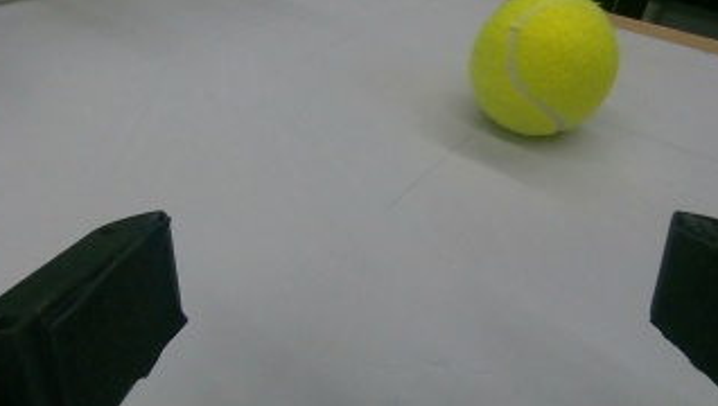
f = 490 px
In this picture, how far from the camera is point (351, 62)? 29.9 centimetres
Which object lies further away from the lens, point (116, 199) or point (463, 93)? point (463, 93)
What's the z-distance of point (278, 109) from the camera? 25.3 centimetres
Which one's further back, point (543, 127) or point (1, 249)? point (543, 127)
